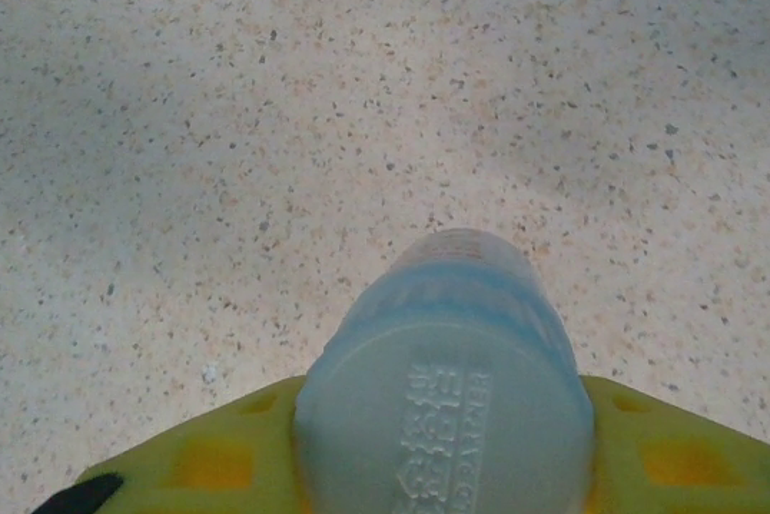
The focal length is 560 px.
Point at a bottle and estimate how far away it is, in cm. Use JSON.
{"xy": [445, 413], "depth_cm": 7.2}
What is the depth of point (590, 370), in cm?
21.4
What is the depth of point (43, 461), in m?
0.269
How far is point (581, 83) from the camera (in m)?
0.217
